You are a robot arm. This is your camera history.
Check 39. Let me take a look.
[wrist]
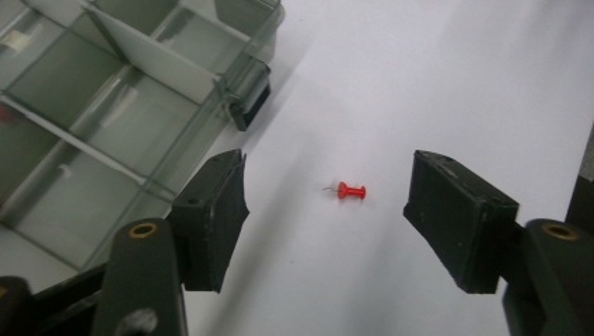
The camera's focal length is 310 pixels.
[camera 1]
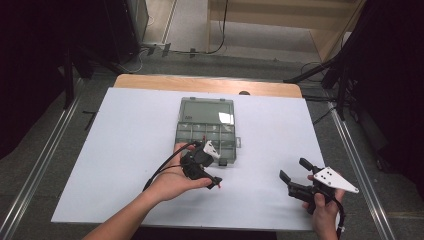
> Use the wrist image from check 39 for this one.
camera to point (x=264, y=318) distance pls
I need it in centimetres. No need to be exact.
14 cm
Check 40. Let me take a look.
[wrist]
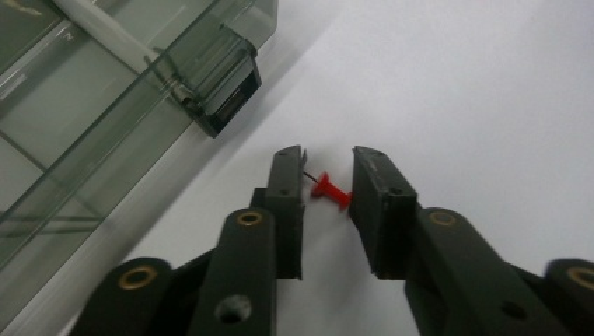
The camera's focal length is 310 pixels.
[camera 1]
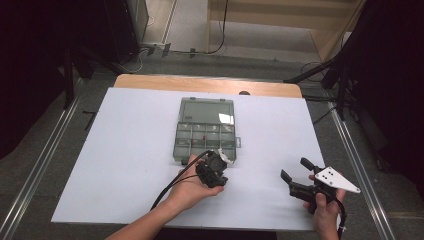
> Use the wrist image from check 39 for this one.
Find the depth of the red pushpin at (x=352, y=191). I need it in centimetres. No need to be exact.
16 cm
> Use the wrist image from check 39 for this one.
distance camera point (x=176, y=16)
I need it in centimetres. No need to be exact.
17 cm
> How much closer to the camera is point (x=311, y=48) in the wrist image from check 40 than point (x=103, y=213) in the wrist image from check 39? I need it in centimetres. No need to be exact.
2 cm
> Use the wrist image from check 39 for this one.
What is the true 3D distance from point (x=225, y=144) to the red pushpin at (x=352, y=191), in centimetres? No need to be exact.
7 cm
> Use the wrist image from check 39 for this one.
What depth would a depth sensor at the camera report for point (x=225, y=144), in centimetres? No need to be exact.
16 cm
